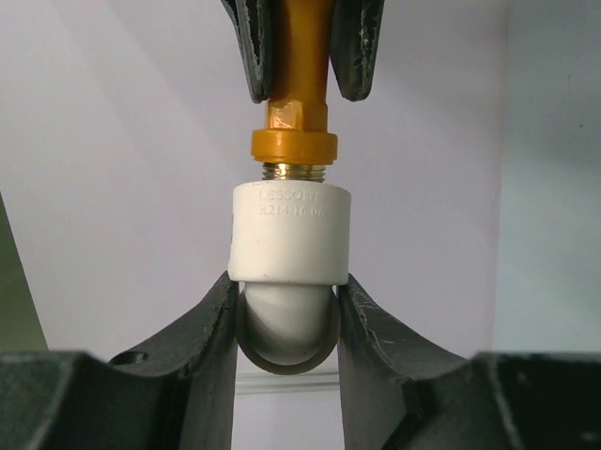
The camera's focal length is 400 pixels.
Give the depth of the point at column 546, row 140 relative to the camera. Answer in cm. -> around 57 cm
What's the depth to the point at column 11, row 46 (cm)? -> around 70 cm
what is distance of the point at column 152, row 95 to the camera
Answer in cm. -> around 71 cm
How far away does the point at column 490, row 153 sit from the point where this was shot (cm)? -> around 73 cm
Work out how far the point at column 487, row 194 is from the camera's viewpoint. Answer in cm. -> around 75 cm
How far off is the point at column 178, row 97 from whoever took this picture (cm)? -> around 71 cm
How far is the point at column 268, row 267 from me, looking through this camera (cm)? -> around 11 cm
